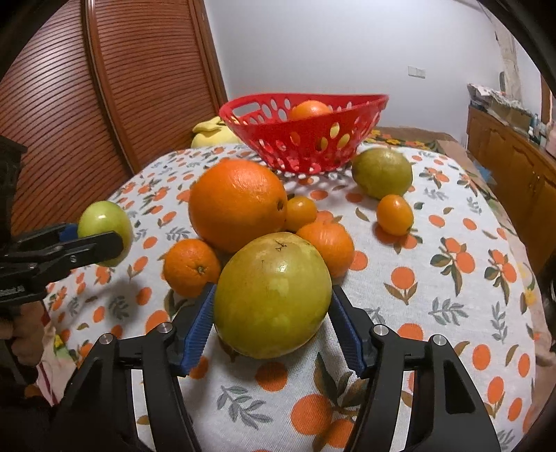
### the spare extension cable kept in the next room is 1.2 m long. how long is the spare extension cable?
1.2 m

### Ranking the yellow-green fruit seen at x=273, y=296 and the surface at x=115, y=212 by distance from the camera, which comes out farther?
surface at x=115, y=212

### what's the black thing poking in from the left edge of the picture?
a robotic gripper or arm

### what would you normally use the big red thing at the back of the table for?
it's normally used for holding or serving food.

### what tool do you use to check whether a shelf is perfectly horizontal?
a spirit level

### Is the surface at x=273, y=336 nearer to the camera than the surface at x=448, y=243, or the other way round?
surface at x=273, y=336

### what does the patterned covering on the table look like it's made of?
fabric or a cloth-like sheet

